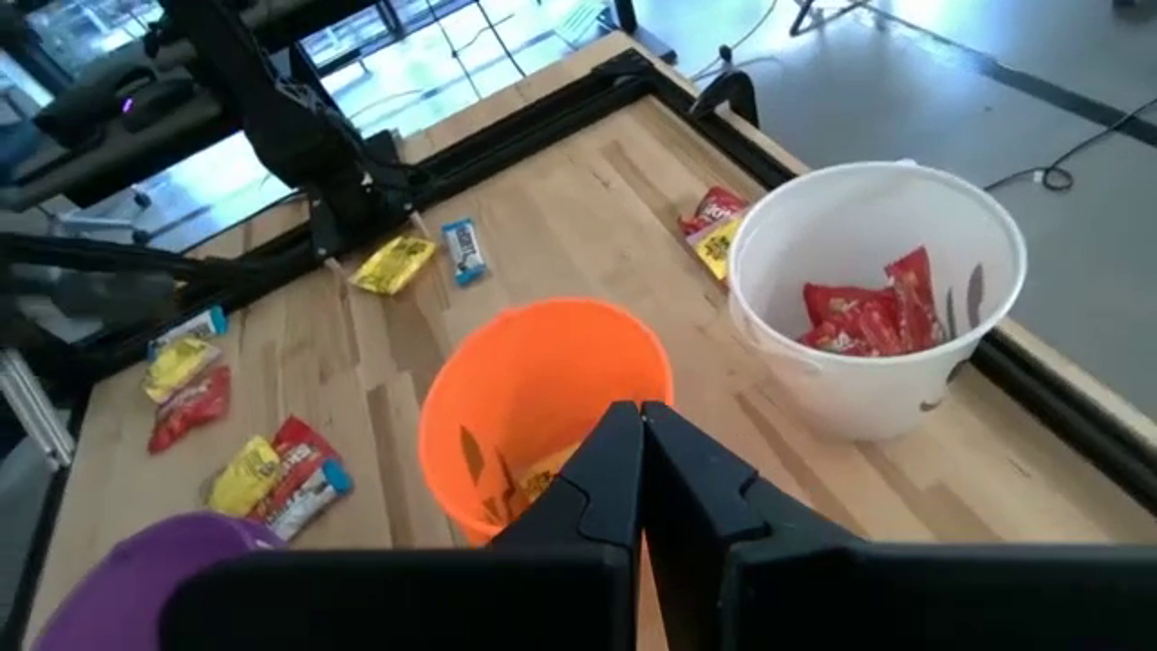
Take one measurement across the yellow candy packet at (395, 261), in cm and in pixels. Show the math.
Physical span ~ 7.6 cm
Edges: (368, 290), (419, 238)
Apparent span = sqrt((419 - 368)**2 + (290 - 238)**2) = 73 px
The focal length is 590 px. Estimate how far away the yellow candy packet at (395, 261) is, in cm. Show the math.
Depth = focal length * physical span / apparent span = 590 * 7.6 / 73 = 61.4 cm
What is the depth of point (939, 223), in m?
0.346
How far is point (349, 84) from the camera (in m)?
3.231
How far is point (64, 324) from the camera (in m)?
0.676
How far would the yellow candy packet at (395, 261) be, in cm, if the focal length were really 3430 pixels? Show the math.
Depth = focal length * physical span / apparent span = 3430 * 7.6 / 73 = 357.1 cm
